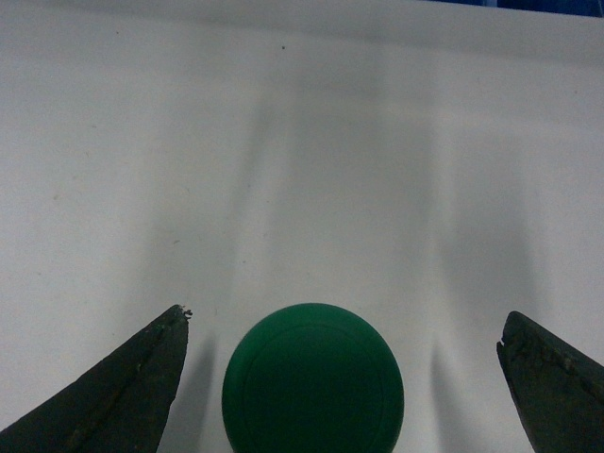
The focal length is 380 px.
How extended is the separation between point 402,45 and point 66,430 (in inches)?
8.59

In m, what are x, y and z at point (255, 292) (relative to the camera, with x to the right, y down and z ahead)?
(-0.023, 0.025, 0.161)

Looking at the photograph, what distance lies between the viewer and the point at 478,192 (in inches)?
7.03

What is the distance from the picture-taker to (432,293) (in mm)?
162

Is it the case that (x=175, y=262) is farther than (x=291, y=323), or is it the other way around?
(x=175, y=262)

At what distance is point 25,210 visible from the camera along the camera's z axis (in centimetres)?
17.3

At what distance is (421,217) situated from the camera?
6.84 inches

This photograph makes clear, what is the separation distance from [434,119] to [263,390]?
0.16 meters

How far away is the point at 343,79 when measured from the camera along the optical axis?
198 millimetres

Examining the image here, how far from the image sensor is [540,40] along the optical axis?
0.687ft

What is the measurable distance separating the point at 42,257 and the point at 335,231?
13.0 centimetres

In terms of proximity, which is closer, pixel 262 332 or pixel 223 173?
pixel 262 332

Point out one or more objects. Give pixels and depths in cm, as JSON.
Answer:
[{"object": "green button", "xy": [312, 378], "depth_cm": 8.7}]

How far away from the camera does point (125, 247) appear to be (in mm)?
167

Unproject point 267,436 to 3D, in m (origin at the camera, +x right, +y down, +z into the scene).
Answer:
(-0.009, 0.043, 0.079)

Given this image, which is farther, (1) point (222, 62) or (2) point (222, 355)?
(1) point (222, 62)

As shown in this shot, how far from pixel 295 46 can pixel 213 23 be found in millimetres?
49

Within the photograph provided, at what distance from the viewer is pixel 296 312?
0.272ft
